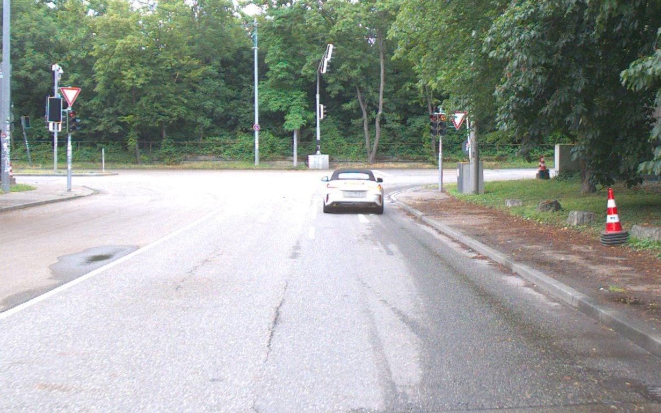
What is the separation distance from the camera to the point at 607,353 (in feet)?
23.5

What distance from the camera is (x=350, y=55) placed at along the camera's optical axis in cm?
6019

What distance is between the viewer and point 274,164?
6234cm

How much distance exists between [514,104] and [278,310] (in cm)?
1083

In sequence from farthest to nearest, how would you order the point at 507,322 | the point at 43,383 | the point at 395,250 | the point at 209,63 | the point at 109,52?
1. the point at 209,63
2. the point at 109,52
3. the point at 395,250
4. the point at 507,322
5. the point at 43,383

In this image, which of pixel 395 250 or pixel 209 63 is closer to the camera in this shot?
pixel 395 250

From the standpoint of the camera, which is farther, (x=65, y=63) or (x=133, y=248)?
(x=65, y=63)

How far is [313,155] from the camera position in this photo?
60747 mm

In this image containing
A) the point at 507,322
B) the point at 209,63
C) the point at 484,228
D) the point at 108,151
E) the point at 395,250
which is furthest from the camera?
the point at 209,63

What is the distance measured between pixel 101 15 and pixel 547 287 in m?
59.7

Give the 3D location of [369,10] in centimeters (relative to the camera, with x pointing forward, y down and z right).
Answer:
(6184, -1344, 278)

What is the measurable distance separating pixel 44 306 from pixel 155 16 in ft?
163

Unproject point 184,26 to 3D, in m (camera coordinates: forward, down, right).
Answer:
(60.54, -11.95, -10.13)

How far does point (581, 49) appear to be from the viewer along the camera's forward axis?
17253 millimetres

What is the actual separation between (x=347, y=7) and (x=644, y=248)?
46.4 m

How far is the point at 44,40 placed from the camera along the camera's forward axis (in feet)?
196

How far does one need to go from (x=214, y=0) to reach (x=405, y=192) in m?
28.5

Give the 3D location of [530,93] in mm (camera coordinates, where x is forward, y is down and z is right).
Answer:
(19325, -2433, 4512)

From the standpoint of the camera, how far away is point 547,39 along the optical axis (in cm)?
1671

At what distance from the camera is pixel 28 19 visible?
58785 millimetres

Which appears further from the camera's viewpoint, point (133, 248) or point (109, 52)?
point (109, 52)

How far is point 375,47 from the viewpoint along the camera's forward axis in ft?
216

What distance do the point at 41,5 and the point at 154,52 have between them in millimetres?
11075
